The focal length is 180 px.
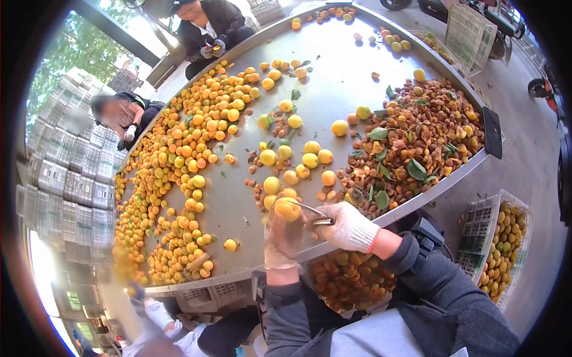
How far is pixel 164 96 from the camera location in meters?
1.901

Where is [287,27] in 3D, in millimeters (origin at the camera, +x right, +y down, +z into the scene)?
(-40, -837, 743)

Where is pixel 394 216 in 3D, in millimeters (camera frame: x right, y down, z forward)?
(221, 79, 355)

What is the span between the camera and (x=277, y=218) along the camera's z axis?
0.307m

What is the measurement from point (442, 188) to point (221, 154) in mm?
717

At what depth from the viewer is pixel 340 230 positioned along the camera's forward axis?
0.915ft

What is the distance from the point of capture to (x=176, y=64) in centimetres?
236.0

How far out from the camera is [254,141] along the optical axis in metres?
0.612

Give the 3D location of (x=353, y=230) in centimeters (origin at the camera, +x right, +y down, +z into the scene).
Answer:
(9.3, 8.0, 27.3)

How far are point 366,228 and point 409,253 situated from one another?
97 millimetres

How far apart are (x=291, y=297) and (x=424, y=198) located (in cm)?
36.7

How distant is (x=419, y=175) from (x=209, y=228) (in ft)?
2.168

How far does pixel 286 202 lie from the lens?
308mm

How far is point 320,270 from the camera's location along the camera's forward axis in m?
0.589

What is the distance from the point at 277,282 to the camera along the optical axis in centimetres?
32.4

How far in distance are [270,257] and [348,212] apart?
0.535 ft

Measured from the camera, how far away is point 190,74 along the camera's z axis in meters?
0.896
